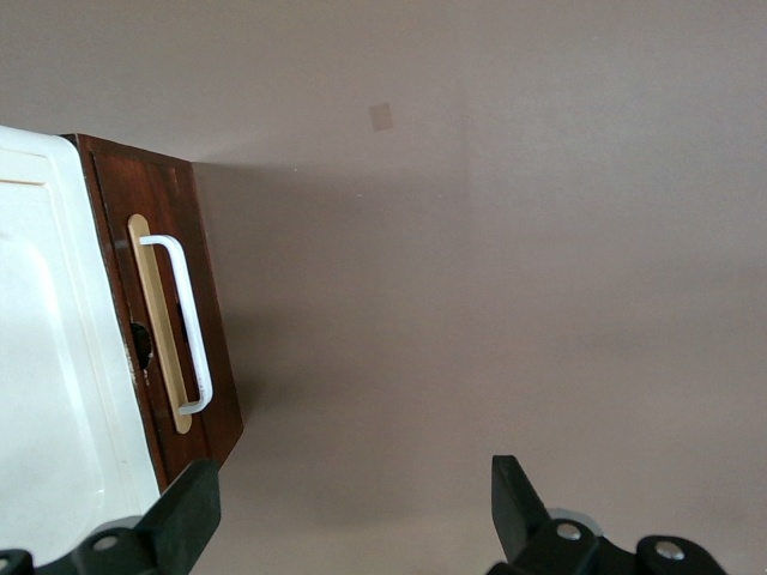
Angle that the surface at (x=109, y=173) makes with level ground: 89°
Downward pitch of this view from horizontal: 79°
